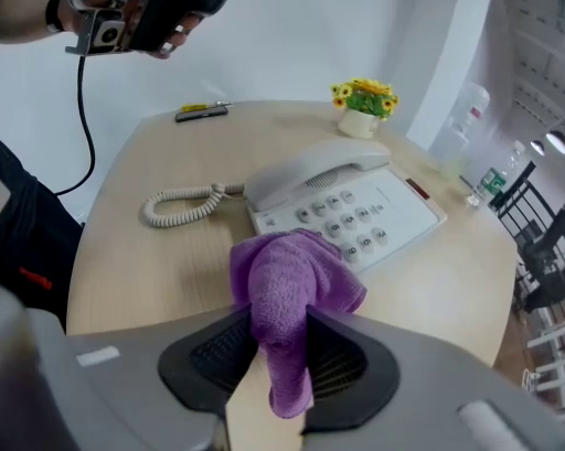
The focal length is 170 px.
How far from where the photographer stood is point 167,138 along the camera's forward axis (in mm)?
355

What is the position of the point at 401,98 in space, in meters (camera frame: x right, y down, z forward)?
(0.729, -0.785, 0.750)

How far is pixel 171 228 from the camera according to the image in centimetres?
18.8

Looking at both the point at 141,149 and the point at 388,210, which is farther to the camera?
the point at 141,149

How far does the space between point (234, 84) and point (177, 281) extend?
74.8 centimetres

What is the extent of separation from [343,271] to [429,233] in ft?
0.397

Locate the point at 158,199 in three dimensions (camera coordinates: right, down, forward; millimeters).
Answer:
(-177, -38, 205)

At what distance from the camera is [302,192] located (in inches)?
7.62

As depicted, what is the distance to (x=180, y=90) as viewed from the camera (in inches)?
18.64

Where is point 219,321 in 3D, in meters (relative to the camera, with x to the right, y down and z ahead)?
(-0.032, 0.048, 0.073)

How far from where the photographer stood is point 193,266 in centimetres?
16.2

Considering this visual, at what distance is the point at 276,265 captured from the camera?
10.7cm

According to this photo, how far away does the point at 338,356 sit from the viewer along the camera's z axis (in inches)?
2.49

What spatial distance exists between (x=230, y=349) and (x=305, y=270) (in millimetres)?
66

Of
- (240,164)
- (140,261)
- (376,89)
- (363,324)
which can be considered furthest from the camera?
(376,89)

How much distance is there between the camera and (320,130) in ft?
1.466

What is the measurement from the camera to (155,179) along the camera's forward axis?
0.249 m

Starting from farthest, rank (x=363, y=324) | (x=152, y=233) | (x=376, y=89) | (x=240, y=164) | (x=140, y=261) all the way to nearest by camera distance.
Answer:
(x=376, y=89) → (x=240, y=164) → (x=152, y=233) → (x=140, y=261) → (x=363, y=324)

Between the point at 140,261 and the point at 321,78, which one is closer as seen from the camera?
the point at 140,261

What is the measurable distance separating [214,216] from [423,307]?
0.284 m

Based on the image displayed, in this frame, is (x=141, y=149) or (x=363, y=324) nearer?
(x=363, y=324)

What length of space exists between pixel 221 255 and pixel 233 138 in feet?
1.016

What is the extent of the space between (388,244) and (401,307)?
8.0 cm
